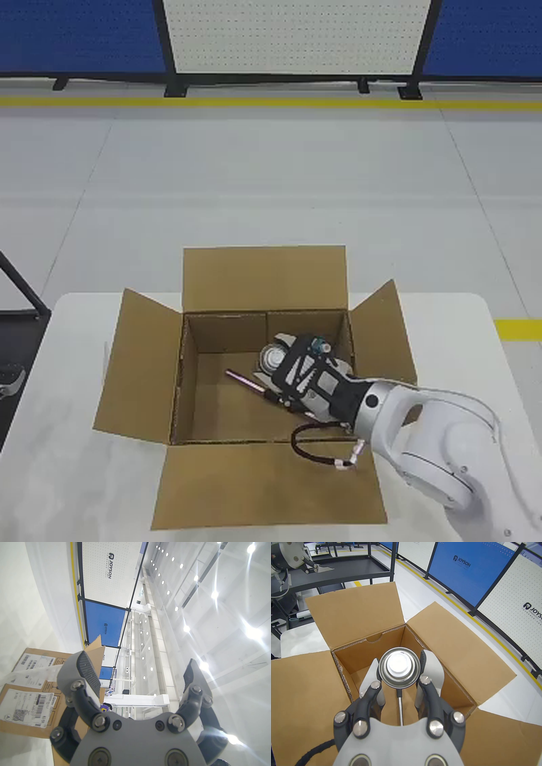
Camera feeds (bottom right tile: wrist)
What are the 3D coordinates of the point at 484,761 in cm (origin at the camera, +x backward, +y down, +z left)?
(-13.8, 15.7, -12.3)

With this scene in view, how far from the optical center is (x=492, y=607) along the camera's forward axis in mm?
1654

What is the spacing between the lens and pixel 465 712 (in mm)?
237

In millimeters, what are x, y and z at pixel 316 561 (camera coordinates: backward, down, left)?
(-588, -623, 564)

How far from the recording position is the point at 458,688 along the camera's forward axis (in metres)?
0.256

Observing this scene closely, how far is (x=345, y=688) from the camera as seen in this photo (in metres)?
0.206

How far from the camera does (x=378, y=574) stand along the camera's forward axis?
615 millimetres

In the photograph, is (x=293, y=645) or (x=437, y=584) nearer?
(x=293, y=645)

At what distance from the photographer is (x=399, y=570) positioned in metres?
2.367

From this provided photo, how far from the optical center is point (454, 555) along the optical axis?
169.9 centimetres

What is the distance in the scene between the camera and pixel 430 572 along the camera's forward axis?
2194 millimetres

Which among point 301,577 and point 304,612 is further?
point 304,612

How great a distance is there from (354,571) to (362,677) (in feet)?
2.131

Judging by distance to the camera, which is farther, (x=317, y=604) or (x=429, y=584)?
(x=429, y=584)

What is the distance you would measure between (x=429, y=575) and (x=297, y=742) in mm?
2997

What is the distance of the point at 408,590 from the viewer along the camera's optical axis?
195.1 cm

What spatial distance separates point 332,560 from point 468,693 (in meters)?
1.057

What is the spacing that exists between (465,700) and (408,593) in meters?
2.105

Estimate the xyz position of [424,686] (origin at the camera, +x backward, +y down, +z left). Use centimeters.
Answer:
(-8.2, 2.5, -1.7)

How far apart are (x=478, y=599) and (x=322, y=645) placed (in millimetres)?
2388

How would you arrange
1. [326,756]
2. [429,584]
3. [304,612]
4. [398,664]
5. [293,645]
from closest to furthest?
[398,664]
[326,756]
[293,645]
[304,612]
[429,584]

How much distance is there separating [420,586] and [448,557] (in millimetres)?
736

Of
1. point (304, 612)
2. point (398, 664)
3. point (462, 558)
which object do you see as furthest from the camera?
point (462, 558)
